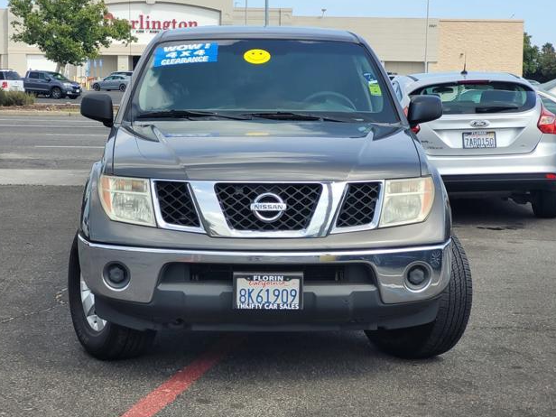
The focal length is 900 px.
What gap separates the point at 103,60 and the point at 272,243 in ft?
236

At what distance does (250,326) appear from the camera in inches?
158

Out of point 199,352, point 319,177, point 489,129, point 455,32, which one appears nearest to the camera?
point 319,177

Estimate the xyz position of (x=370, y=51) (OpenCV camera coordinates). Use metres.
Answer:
(0.59, -0.99, 5.68)

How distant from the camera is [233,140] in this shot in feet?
14.3

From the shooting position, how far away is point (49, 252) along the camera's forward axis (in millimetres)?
7389

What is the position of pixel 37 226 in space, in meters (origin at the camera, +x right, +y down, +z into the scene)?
(-2.31, 0.17, 8.58)

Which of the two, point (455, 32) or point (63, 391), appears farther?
point (455, 32)

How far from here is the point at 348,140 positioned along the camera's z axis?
443 centimetres

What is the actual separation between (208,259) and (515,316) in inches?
101

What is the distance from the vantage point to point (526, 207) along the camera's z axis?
10730mm

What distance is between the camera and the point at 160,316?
157 inches

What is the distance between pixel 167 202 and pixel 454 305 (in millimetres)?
1504

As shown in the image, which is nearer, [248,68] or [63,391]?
[63,391]

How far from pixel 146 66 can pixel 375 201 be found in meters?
2.06

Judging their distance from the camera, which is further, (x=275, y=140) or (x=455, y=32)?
(x=455, y=32)

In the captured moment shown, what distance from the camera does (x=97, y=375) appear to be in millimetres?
4427

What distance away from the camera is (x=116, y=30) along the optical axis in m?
44.6

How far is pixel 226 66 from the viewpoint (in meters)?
5.39

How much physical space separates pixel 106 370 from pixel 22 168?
30.2 feet

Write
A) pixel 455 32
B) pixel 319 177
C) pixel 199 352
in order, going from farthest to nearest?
pixel 455 32
pixel 199 352
pixel 319 177

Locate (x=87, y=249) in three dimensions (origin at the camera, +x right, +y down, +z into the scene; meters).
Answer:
(-0.87, 0.19, 4.08)

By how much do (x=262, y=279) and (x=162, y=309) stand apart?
46 centimetres
